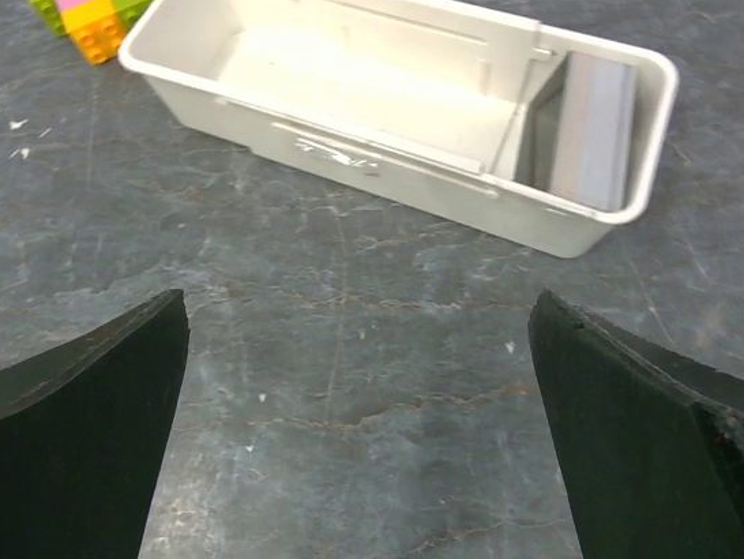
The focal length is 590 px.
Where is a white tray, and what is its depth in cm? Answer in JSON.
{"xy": [372, 81], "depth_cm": 35.9}
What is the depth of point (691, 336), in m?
0.28
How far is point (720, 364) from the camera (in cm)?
27.5
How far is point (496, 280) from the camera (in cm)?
30.2
